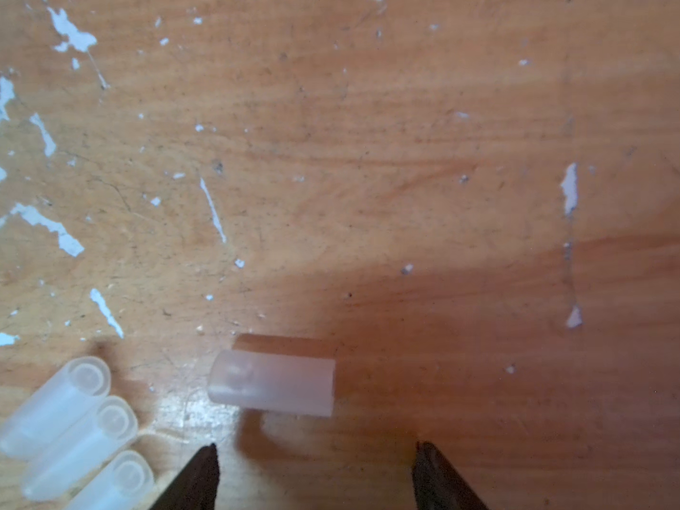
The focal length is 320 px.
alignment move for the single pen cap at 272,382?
12 millimeters to the left / 17 millimeters up

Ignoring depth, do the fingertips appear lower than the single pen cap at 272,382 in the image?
yes

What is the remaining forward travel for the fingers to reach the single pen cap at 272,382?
12 millimeters

